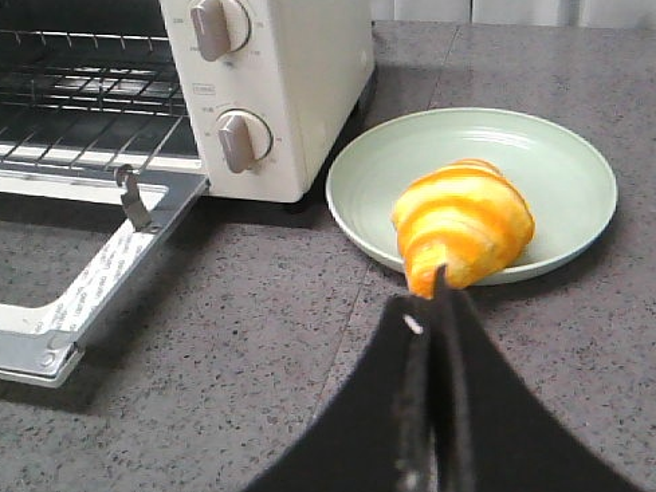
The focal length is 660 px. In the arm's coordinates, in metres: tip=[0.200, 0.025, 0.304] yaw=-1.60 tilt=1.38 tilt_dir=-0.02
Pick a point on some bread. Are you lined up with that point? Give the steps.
Bread: pixel (463, 219)
Spot straight below the gripper: below the image
Error right in the image: about 0.013 m
Error up in the image: about 0.206 m
Image right, in the arm's axes = (cos(yaw), sin(yaw)) = (cos(-1.60), sin(-1.60)) = (-0.029, -1.000)
Image up, in the arm's axes = (-sin(yaw), cos(yaw)) = (1.000, -0.029)
Move = error right * image right + error up * image up = 0.013 * (-0.029, -1.000) + 0.206 * (1.000, -0.029) = (0.206, -0.019) m
New position = tip + move = (0.200, 0.025) + (0.206, -0.019) = (0.406, 0.006) m
Length of the move = sqrt(0.206^2 + (-0.019)^2) = 0.207 m
Lined up (within 0.02 m)? 0.207 >= 0.02, so no
